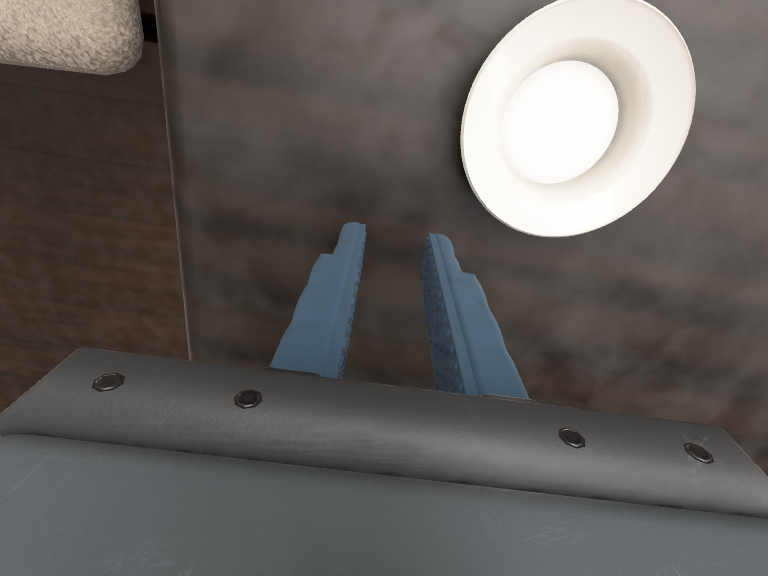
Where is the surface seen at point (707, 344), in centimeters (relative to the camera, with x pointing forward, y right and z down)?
(25.7, 20.5, 3.6)

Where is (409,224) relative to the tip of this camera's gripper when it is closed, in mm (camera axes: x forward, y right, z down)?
(18, 9, -16)

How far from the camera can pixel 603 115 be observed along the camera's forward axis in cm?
19.4

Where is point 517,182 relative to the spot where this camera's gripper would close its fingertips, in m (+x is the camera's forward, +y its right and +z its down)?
(-0.007, 0.061, -0.033)

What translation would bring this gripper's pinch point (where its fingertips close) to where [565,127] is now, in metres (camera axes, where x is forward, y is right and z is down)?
(-0.011, 0.083, -0.059)

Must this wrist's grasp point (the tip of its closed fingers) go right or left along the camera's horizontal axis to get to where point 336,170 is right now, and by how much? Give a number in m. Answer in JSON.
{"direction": "left", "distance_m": 0.030}

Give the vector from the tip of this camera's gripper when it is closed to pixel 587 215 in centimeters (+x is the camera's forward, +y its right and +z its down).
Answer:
(-0.9, 9.5, -1.6)

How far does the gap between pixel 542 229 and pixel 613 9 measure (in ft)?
0.300

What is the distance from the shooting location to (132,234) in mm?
1032

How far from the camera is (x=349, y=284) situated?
0.140m

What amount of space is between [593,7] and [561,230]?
92 millimetres

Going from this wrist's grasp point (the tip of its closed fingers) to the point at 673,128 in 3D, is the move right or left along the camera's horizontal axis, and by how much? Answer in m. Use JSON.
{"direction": "right", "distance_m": 0.123}

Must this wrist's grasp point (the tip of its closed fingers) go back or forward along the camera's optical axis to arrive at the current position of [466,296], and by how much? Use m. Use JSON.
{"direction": "back", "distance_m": 0.064}

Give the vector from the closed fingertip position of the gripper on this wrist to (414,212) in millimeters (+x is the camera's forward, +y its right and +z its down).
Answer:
(15, 12, -22)

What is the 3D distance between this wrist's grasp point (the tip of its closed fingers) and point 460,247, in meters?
0.045

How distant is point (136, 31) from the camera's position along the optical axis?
17.63 inches

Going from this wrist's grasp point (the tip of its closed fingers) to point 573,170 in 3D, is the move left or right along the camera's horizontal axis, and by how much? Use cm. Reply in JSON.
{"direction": "right", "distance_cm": 9.1}

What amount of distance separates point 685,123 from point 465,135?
0.313 ft

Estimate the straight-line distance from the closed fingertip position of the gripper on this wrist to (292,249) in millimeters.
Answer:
64

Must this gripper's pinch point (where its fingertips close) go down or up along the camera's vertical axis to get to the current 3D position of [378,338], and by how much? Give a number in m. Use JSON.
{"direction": "down", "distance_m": 0.052}
